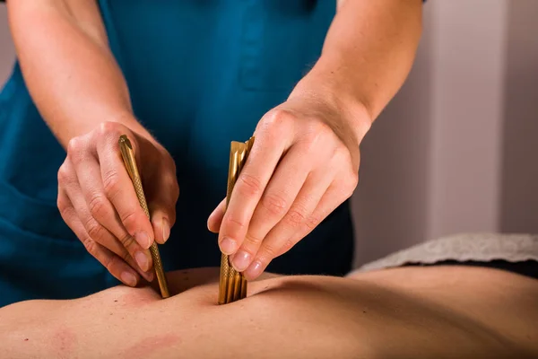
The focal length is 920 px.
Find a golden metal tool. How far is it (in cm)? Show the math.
Location: (228, 272)
Edges: (228, 302), (238, 143)
Size in the image = √((238 - 228)² + (302 - 143)²) = 159 px
Physical size ≈ 11.0 cm
Depth = focal length · physical size / size in the image = 920 · 11.0 / 159 = 63.6 cm
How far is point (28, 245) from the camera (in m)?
0.88
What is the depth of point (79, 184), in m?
0.69
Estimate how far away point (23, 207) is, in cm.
88.4
